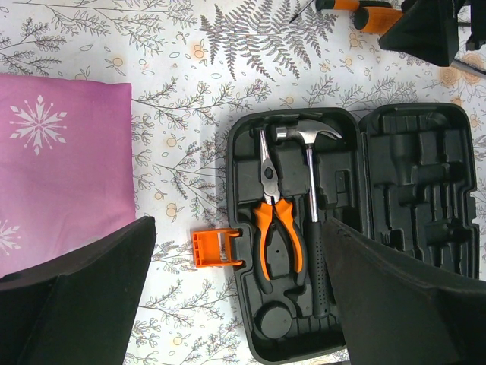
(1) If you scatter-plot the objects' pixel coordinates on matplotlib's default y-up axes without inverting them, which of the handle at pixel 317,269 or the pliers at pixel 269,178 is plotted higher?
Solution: the handle
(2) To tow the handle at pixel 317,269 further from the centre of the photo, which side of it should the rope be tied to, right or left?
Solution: right
